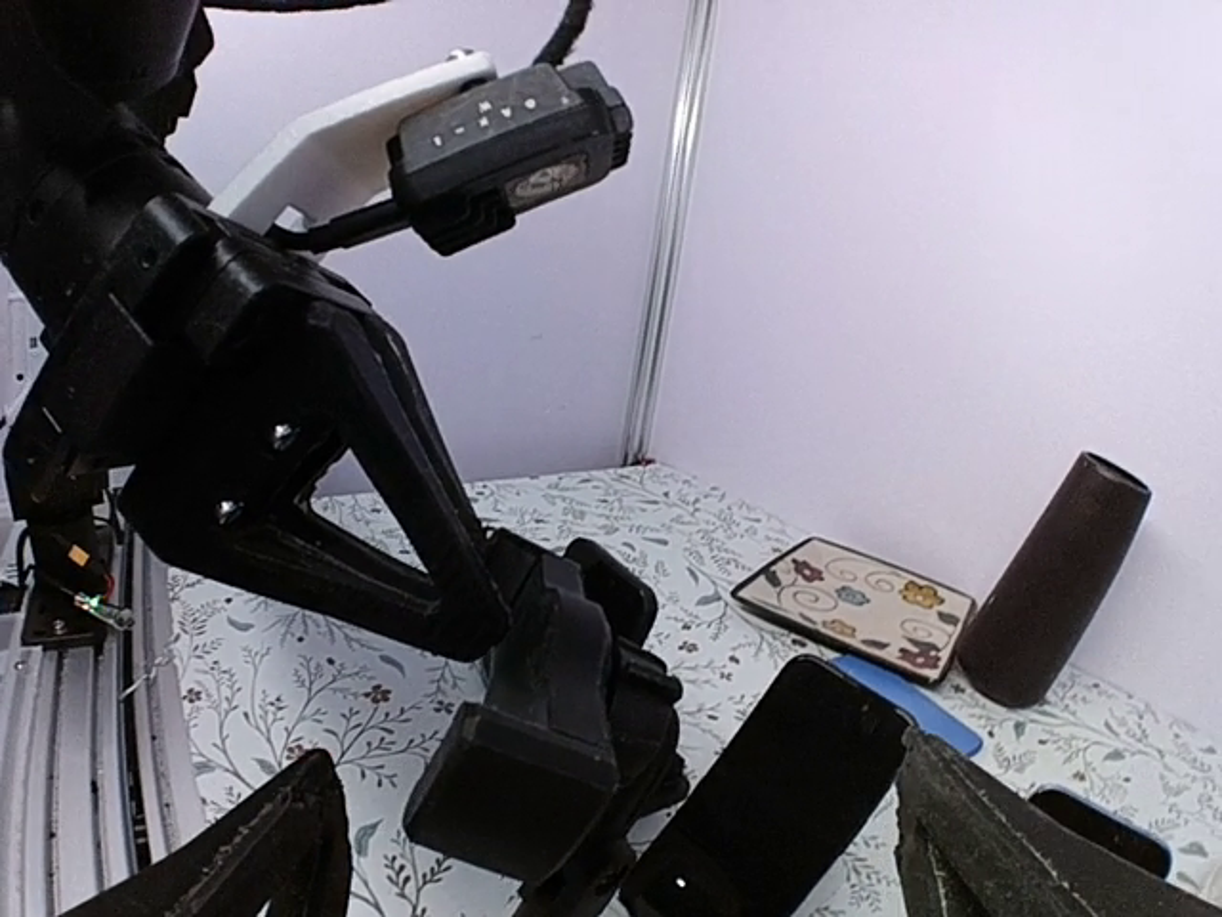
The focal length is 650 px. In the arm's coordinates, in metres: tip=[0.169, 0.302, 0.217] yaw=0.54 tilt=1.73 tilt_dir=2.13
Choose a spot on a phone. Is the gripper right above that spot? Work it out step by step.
Phone: at (808, 768)
Spot straight below the gripper: (621, 787)
Error right in the image ≈ 0.093 m
Error up in the image ≈ 0.119 m
Image right, in the arm's axes = (cos(yaw), sin(yaw)) = (cos(0.54), sin(0.54)) = (0.858, 0.514)
Image up, in the arm's axes = (-sin(yaw), cos(yaw)) = (-0.514, 0.858)
Move = error right · image right + error up · image up = 0.093 · (0.858, 0.514) + 0.119 · (-0.514, 0.858) = (0.019, 0.150) m
Target = tip + move = (0.169, 0.302) + (0.019, 0.150) = (0.188, 0.452) m
Length of the move = √(0.019² + 0.150²) = 0.151 m
Lined up (within 0.02 m)? 0.151 ≥ 0.02, so no
